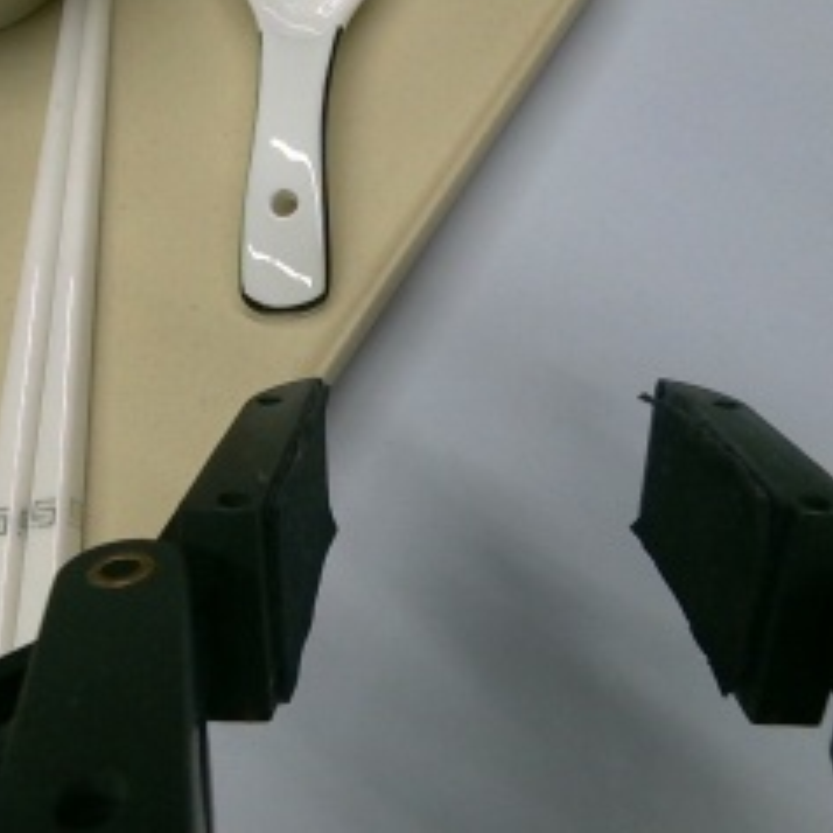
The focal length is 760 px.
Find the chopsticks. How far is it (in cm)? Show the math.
Pixel: (57, 253)
Edge pixels: (16, 327), (93, 338)
Span in the image = √((93 − 16)² + (338 − 327)²) = 78 px
True span ≈ 2.0 cm
Distance from the camera = focal length × true span / span in the image = 760 × 2.0 / 78 = 19.5 cm
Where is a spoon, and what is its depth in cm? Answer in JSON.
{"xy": [285, 169], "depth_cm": 19.4}
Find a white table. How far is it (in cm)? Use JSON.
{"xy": [820, 204], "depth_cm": 19.4}
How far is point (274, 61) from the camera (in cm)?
20.3
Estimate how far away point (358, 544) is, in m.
0.171
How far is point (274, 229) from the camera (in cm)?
19.0
